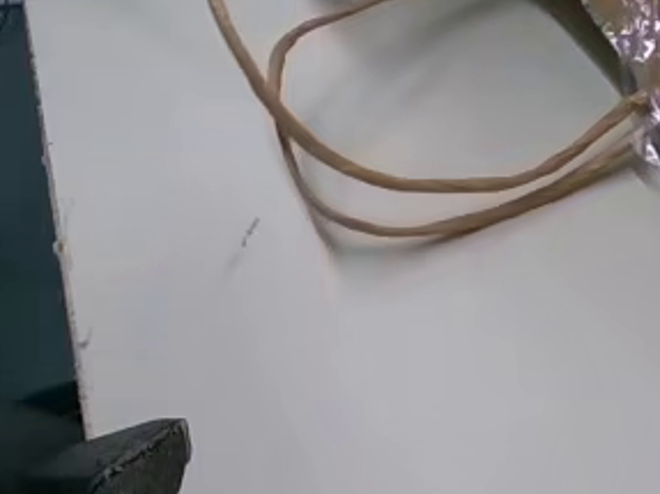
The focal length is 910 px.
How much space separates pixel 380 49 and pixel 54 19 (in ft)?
0.351

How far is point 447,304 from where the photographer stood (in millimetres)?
195

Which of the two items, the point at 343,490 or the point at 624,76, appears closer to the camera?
the point at 343,490

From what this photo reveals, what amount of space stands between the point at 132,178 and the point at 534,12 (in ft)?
0.387

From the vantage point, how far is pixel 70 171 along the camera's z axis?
9.59 inches

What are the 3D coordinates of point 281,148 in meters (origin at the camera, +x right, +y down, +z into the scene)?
(-0.012, -0.024, 0.234)

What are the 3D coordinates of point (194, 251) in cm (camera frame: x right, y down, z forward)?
(-3.2, 0.2, 21.8)

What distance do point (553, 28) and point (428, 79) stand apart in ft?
0.125

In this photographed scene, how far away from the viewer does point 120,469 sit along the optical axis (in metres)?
0.083

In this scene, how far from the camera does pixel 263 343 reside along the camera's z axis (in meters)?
0.197

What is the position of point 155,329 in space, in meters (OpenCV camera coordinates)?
(-0.039, 0.019, 0.205)

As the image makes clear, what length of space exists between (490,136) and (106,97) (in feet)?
0.355

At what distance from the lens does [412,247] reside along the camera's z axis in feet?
0.681

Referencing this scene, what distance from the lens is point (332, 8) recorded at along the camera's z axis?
267 mm

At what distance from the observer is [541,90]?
23.5 centimetres

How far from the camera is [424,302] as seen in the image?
19.7cm

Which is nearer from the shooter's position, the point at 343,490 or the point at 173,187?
the point at 343,490

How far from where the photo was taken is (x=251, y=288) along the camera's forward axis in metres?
0.208

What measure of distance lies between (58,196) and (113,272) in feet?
0.108

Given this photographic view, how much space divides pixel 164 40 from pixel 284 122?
0.213 ft
